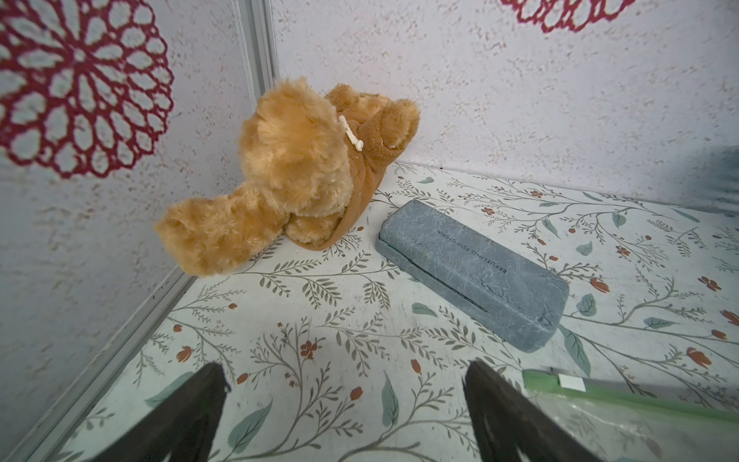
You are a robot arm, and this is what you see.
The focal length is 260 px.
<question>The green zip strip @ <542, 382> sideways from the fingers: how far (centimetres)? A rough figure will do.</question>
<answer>Right 14cm</answer>
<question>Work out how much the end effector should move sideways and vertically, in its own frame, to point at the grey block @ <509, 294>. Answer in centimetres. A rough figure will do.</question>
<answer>Right 13cm and down 5cm</answer>
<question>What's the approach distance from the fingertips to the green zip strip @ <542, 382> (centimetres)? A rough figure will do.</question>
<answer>6cm</answer>
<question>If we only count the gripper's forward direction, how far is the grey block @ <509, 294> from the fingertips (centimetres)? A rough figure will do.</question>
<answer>10cm</answer>
